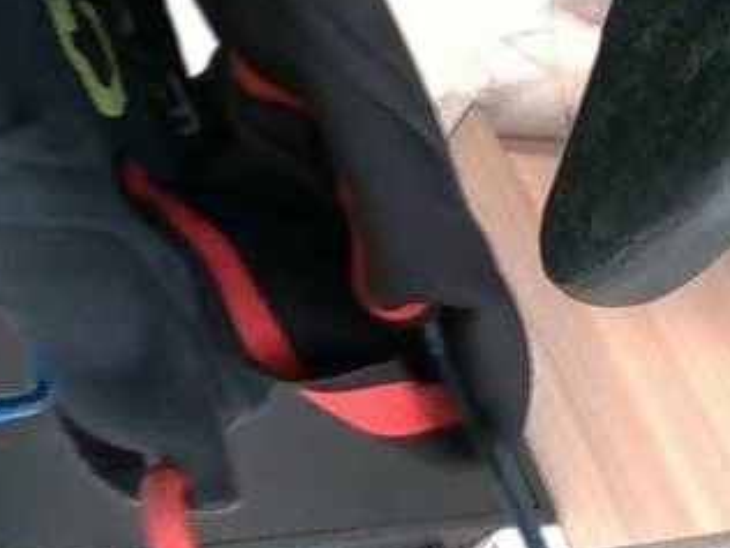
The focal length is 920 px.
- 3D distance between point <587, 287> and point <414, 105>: 4 inches
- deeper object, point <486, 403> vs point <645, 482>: point <645, 482>
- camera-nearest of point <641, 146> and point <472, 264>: point <641, 146>
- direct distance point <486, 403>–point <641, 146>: 5 inches
